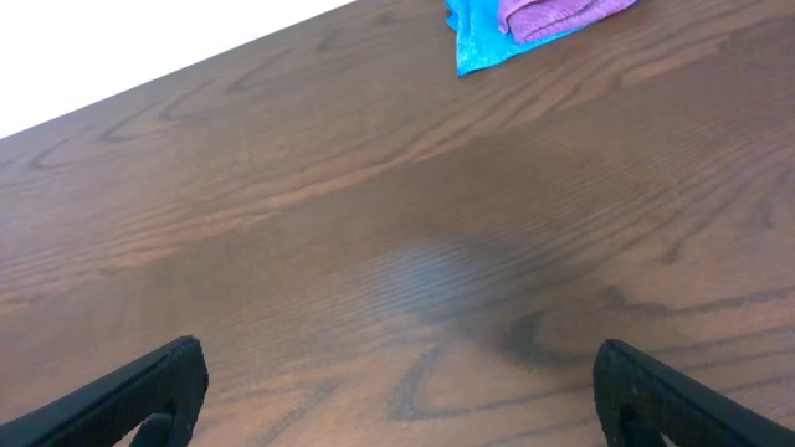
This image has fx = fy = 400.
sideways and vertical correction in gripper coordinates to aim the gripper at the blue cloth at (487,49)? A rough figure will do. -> Move 10 centimetres to the right and 6 centimetres up.
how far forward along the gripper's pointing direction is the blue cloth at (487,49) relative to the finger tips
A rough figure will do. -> Looks like 42 centimetres.
